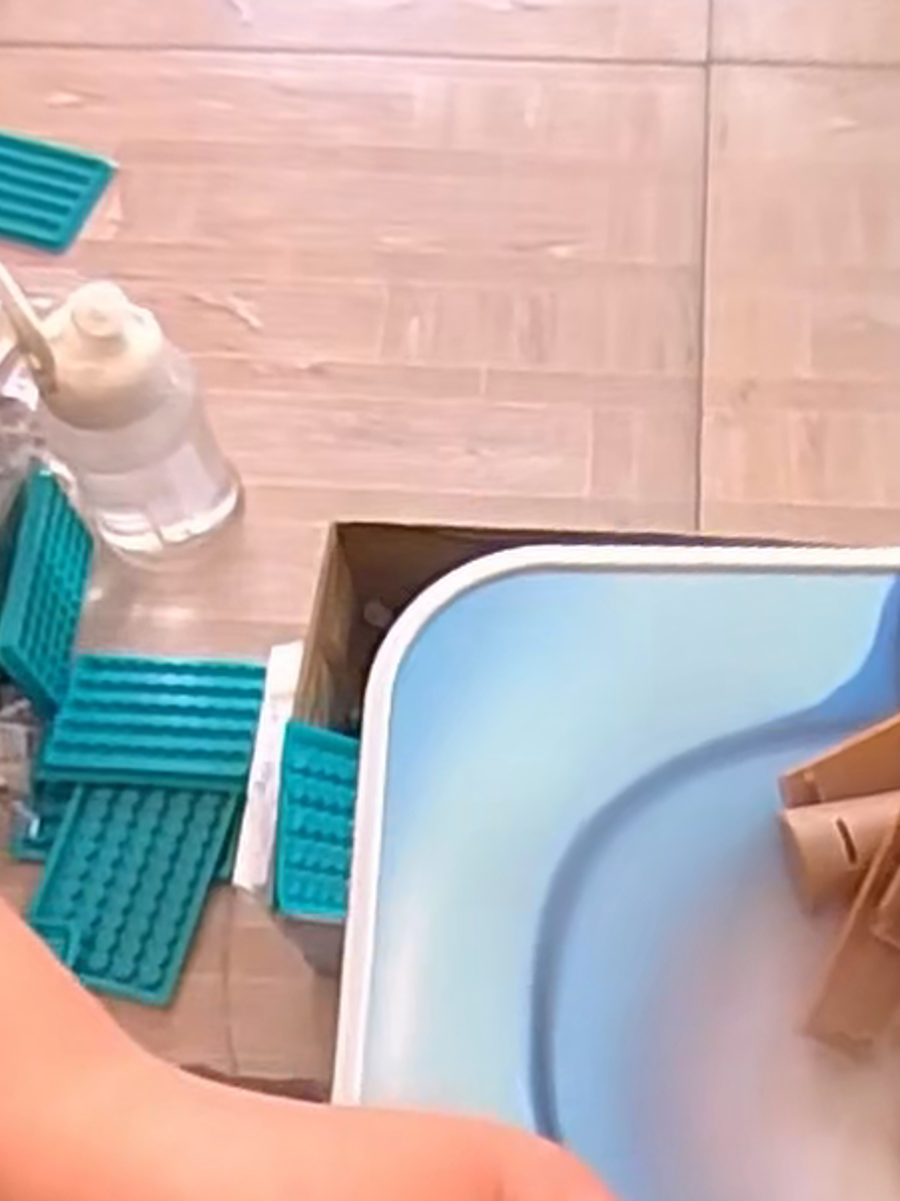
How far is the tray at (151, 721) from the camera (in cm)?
88.0
